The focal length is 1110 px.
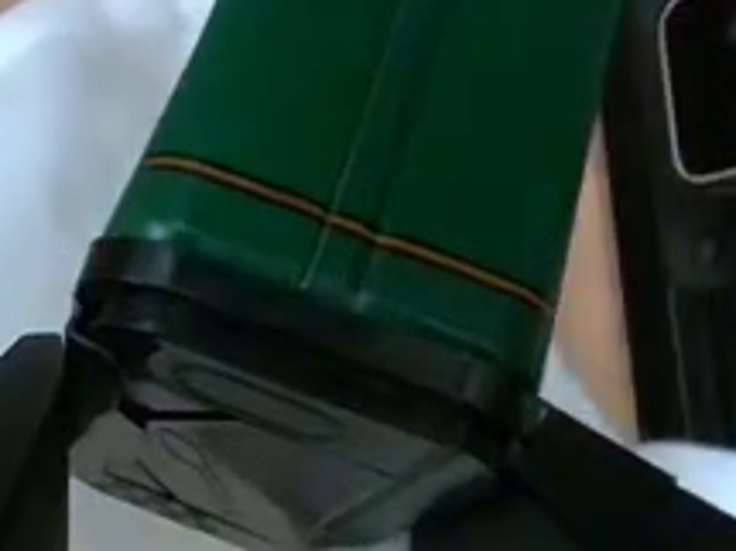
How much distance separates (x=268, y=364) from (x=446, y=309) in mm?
12

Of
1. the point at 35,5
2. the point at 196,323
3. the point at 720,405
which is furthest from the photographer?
the point at 720,405

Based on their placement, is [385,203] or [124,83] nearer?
[385,203]

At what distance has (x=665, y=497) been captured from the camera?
0.079m

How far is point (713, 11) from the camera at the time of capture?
0.829 feet

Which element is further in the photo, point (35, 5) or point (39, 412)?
point (35, 5)

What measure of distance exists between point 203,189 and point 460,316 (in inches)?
0.71

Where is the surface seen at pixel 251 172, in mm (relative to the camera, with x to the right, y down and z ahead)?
(-8, -7, 72)

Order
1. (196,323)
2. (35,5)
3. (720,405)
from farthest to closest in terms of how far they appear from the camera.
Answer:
(720,405) → (35,5) → (196,323)

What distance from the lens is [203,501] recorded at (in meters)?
0.110

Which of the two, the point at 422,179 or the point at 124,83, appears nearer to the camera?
the point at 422,179

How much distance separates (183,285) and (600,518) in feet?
0.098

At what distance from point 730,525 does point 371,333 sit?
0.025 meters

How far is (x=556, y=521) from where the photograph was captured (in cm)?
7.5

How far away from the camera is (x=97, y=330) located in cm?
7.2

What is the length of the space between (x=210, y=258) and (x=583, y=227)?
20.3cm

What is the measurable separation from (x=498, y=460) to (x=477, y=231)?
0.015 metres

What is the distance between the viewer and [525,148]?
0.079 m

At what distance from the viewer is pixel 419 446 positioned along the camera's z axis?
0.076 m

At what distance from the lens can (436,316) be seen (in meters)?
0.072

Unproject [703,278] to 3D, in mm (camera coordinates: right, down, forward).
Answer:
(70, 0, 265)

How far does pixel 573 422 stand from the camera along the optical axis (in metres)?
0.091

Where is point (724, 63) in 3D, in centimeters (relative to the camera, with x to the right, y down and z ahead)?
(7.1, -4.4, 24.9)
